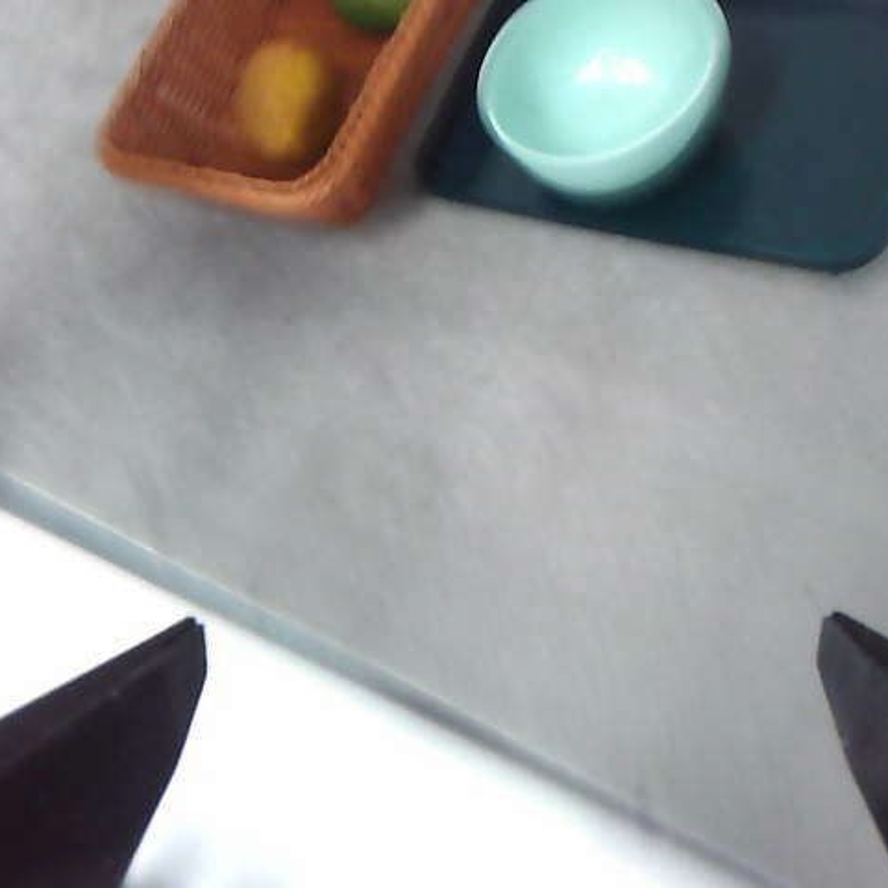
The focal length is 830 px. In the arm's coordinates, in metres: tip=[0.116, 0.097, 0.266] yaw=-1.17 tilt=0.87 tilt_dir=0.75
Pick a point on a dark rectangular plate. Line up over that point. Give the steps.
Dark rectangular plate: at (831, 150)
Going straight down, the gripper lands at: (740, 760)
Offset right in the picture ≈ 0.072 m
Offset up in the picture ≈ 0.281 m
Picture right, in the arm's axes = (cos(yaw), sin(yaw)) = (cos(-1.17), sin(-1.17)) = (0.390, -0.921)
Picture up, in the arm's axes = (-sin(yaw), cos(yaw)) = (0.921, 0.390)
Move = offset right × picture right + offset up × picture up = 0.072 × (0.390, -0.921) + 0.281 × (0.921, 0.390) = (0.287, 0.043) m
Goal = tip + move = (0.116, 0.097) + (0.287, 0.043) = (0.403, 0.140) m
Length of the move = √(0.287² + 0.043²) = 0.290 m
Lined up before moving (within 0.02 m)? 0.290 ≥ 0.02, so no
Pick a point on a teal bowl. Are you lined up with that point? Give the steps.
Teal bowl: at (604, 84)
Going straight down, the gripper lands at: (740, 760)
Offset right in the picture ≈ -0.035 m
Offset up in the picture ≈ 0.347 m
Picture right, in the arm's axes = (cos(yaw), sin(yaw)) = (cos(-1.17), sin(-1.17)) = (0.390, -0.921)
Picture up, in the arm's axes = (-sin(yaw), cos(yaw)) = (0.921, 0.390)
Move = offset right × picture right + offset up × picture up = -0.035 × (0.390, -0.921) + 0.347 × (0.921, 0.390) = (0.306, 0.168) m
Goal = tip + move = (0.116, 0.097) + (0.306, 0.168) = (0.422, 0.265) m
Length of the move = √(0.306² + 0.168²) = 0.349 m
Lined up (within 0.02 m)? 0.349 ≥ 0.02, so no
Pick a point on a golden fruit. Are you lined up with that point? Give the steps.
Golden fruit: at (280, 97)
Going straight down, the gripper lands at: (740, 760)
Offset right in the picture ≈ -0.210 m
Offset up in the picture ≈ 0.350 m
Picture right, in the arm's axes = (cos(yaw), sin(yaw)) = (cos(-1.17), sin(-1.17)) = (0.390, -0.921)
Picture up, in the arm's axes = (-sin(yaw), cos(yaw)) = (0.921, 0.390)
Move = offset right × picture right + offset up × picture up = -0.210 × (0.390, -0.921) + 0.350 × (0.921, 0.390) = (0.240, 0.330) m
Goal = tip + move = (0.116, 0.097) + (0.240, 0.330) = (0.356, 0.427) m
Length of the move = √(0.240² + 0.330²) = 0.408 m
Lined up (within 0.02 m)? 0.408 ≥ 0.02, so no
